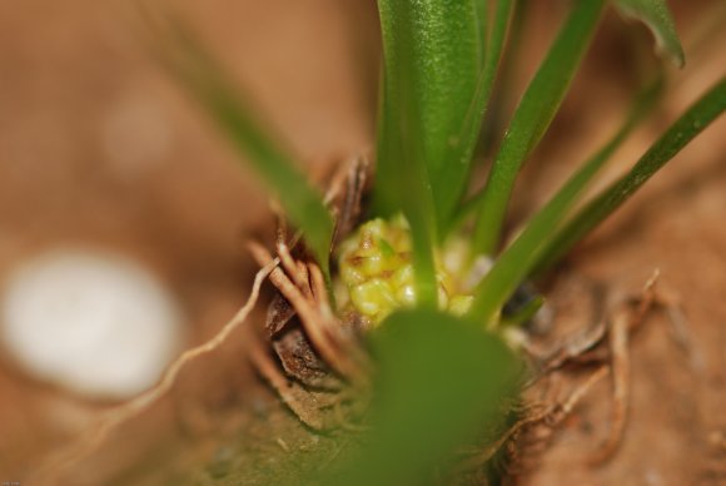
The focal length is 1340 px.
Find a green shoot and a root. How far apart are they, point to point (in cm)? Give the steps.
Green shoot: pixel (249, 137), depth ≈ 6.6 cm
Root: pixel (313, 320), depth ≈ 7.9 cm
Offset in the image plane ≈ 1.0 cm
Depth offset = 7.9 − 6.6 = 1.3 cm
Distance = √(offset in the image plane² + depth offset²) = √(1.0² + 1.3²) = 1.6 cm
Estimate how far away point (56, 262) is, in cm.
11.0
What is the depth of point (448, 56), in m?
0.083
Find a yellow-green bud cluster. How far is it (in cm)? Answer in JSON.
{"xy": [393, 272], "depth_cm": 8.5}
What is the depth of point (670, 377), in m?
0.089
